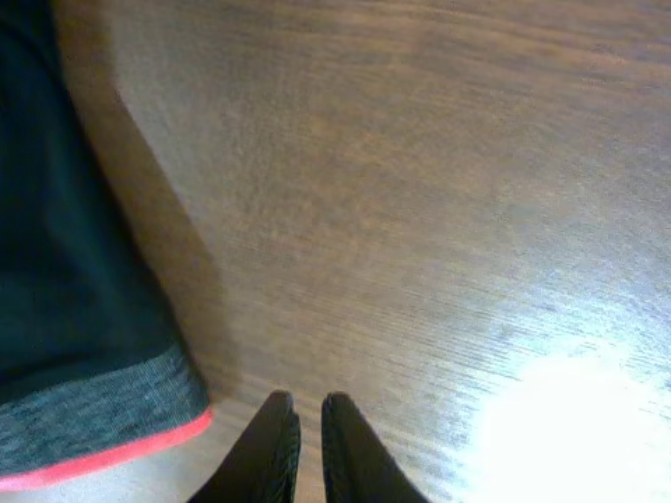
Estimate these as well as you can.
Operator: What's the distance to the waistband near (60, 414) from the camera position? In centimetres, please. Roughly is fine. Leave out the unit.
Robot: 19
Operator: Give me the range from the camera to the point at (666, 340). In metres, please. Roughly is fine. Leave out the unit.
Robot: 0.16
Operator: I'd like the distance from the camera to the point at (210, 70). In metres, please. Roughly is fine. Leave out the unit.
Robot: 0.16
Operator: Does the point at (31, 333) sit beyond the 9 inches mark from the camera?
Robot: no
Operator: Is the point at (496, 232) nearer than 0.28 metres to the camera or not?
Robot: yes
